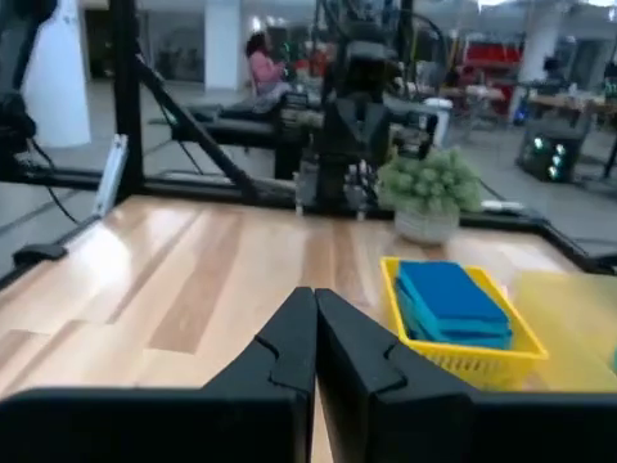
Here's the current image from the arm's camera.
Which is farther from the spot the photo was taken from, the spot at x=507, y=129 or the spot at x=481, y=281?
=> Farther: the spot at x=507, y=129
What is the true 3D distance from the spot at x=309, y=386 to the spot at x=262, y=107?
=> About 1.26 meters.
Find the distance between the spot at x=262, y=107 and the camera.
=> It's roughly 1.25 meters from the lens.
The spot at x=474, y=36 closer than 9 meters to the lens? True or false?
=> True.
